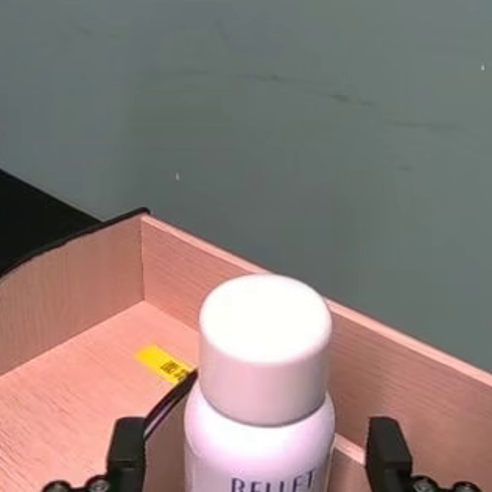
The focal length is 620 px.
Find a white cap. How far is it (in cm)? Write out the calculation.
Pixel: (265, 323)
Opposite edges: (262, 424), (266, 275)
Apparent size = √((266 - 262)² + (424 - 275)²) = 149 px
Physical size ≈ 4.0 cm
Depth = focal length · physical size / apparent size = 620 · 4.0 / 149 = 16.6 cm
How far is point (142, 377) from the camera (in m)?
0.294
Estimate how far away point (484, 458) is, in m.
0.229
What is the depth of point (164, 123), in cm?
51.4
